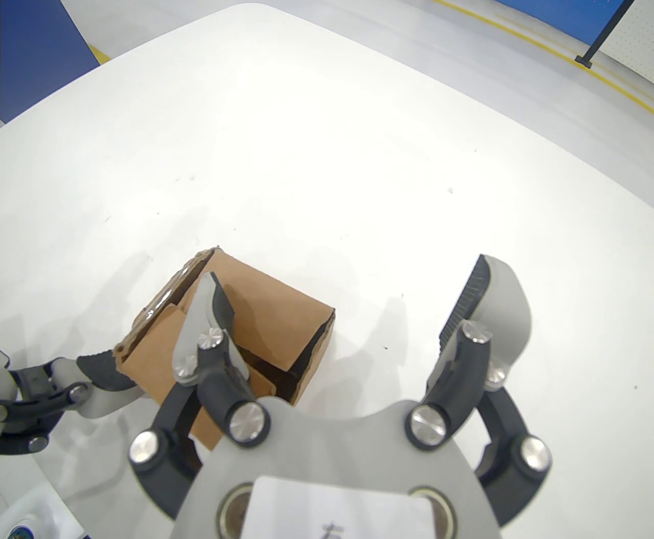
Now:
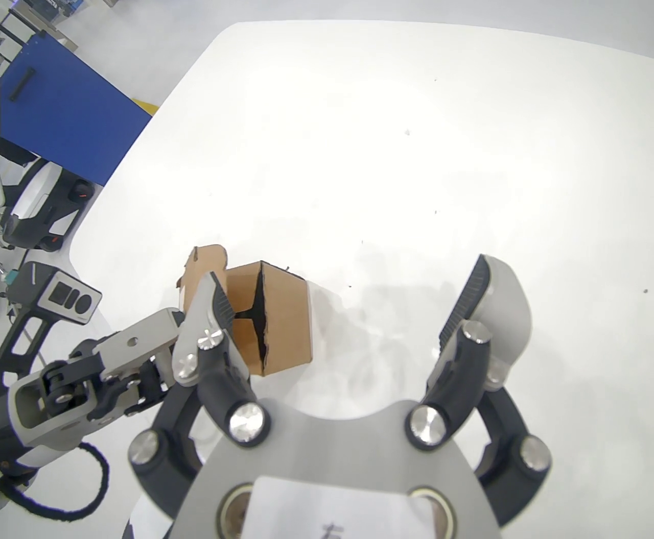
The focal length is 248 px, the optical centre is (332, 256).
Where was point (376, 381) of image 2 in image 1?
hidden
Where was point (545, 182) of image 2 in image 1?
[568, 277]
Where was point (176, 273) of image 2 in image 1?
[114, 274]
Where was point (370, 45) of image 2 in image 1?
[414, 93]
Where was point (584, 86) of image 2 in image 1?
[591, 202]
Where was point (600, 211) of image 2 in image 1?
[607, 313]
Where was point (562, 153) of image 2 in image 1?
[578, 254]
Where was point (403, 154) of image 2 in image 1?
[448, 211]
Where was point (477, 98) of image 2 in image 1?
[512, 182]
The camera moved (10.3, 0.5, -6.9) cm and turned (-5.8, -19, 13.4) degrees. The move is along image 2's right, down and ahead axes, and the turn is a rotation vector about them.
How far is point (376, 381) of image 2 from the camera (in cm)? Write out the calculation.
In image 1: hidden, so can't triangulate
Estimated depth ≈ 20.9 cm
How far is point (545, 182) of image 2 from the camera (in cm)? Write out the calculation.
In image 1: (568, 277)
Lens distortion: too large to triangulate
Estimated depth ≈ 21.6 cm
